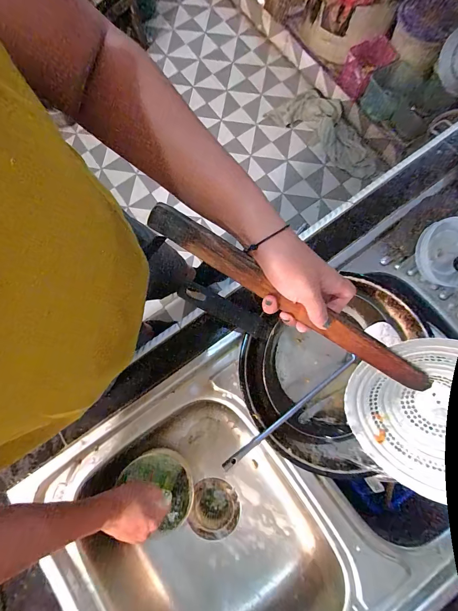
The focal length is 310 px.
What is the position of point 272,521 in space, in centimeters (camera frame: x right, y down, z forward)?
(8.8, 43.1, 62.0)

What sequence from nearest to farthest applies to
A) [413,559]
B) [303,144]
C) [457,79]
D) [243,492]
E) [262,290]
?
[262,290], [413,559], [243,492], [457,79], [303,144]

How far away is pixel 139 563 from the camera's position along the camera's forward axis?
57.8 cm

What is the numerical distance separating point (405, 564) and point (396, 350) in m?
0.364

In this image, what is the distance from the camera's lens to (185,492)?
579mm

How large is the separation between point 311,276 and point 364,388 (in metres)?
0.206

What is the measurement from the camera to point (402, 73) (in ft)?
4.554

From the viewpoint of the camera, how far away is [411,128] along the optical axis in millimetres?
1426

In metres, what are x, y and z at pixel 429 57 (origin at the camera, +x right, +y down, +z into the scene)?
(0.846, -1.042, 1.307)

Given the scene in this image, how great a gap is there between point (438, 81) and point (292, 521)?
167.0 centimetres

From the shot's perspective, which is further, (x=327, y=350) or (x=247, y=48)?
(x=247, y=48)

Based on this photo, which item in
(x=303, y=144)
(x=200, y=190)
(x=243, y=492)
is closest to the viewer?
(x=200, y=190)

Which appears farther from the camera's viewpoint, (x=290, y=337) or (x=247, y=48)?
(x=247, y=48)

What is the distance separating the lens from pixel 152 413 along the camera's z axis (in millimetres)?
531

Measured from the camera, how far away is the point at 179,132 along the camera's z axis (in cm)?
28.1

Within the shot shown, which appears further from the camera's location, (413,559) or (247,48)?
(247,48)

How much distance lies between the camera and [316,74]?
5.235 feet

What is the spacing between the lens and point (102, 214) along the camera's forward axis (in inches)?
11.29

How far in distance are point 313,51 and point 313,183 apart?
0.695m

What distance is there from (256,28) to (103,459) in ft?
7.461

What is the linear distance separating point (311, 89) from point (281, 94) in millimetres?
156

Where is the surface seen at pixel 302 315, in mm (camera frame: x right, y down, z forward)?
(81, 11, 345)

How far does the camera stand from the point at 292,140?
1.615m
